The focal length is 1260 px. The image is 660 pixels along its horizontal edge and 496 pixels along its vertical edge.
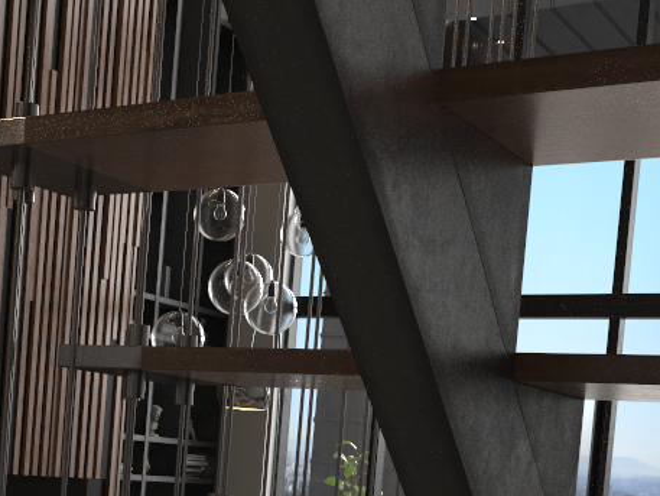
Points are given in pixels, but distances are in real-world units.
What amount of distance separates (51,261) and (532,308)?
3367 millimetres

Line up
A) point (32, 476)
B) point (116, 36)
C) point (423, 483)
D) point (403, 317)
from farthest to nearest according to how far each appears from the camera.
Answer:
point (116, 36) > point (32, 476) > point (423, 483) > point (403, 317)

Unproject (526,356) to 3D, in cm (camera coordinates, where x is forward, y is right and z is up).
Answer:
(135, 20, -11)

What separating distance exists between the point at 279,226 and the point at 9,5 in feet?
9.72

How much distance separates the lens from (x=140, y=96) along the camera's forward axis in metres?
8.94

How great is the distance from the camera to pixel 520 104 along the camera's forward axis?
1.18 meters

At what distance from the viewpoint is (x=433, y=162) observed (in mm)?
1175

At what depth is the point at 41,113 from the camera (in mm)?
8029

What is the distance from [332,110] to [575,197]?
8395 millimetres

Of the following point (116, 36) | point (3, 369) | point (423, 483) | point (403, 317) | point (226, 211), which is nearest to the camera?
point (403, 317)

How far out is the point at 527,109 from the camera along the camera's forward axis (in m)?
1.19

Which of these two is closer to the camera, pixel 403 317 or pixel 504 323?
pixel 403 317

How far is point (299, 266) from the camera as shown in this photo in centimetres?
1022

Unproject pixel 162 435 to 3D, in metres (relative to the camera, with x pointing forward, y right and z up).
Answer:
(9.66, -1.28, -1.42)

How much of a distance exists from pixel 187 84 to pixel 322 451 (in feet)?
9.84

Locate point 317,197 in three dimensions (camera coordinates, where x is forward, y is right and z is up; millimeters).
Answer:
(1103, -12, 41)

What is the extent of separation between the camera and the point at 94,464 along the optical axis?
836cm

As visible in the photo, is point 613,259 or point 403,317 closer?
point 403,317

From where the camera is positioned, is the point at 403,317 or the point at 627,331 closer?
the point at 403,317

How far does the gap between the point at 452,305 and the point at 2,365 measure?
679cm

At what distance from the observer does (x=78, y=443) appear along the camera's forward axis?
27.0 feet

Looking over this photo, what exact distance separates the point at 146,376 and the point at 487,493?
1.99 feet

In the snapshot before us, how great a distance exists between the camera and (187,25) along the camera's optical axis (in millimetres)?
10228
